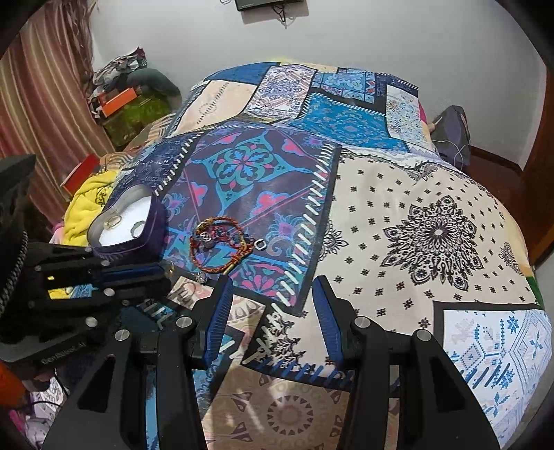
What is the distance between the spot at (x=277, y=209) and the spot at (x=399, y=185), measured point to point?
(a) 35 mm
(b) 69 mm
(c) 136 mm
(c) 136 mm

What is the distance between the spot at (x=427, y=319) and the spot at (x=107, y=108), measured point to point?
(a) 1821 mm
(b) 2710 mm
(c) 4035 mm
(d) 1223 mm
(a) 1821 mm

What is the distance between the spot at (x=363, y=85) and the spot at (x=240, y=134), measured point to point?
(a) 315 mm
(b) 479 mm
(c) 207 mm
(b) 479 mm

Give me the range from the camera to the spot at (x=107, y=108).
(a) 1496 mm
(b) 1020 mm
(b) 1020 mm

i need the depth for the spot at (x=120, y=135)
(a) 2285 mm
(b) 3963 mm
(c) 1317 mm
(c) 1317 mm

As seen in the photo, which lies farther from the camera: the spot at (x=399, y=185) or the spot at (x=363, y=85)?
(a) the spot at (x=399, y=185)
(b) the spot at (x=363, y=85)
(b) the spot at (x=363, y=85)

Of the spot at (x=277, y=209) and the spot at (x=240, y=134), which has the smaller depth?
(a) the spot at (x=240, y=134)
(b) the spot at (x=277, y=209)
(b) the spot at (x=277, y=209)

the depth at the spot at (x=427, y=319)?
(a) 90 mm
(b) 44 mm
(a) 90 mm

